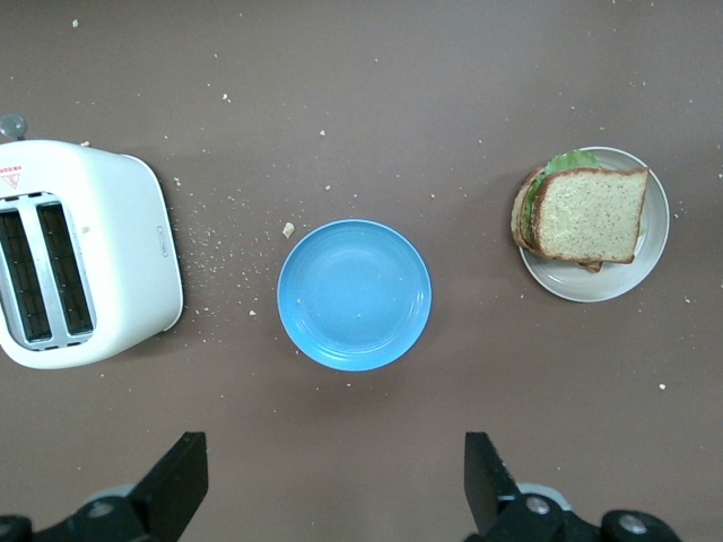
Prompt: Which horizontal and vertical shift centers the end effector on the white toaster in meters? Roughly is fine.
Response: 0.26 left, 0.06 up

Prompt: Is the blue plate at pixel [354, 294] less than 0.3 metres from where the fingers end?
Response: no

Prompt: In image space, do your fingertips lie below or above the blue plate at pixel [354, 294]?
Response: below

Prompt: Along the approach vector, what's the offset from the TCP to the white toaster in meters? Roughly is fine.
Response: 0.25

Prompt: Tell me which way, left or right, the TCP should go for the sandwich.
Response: right

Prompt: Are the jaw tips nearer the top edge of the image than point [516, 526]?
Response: yes

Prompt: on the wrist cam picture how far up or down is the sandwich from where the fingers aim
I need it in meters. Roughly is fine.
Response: 0.10 up

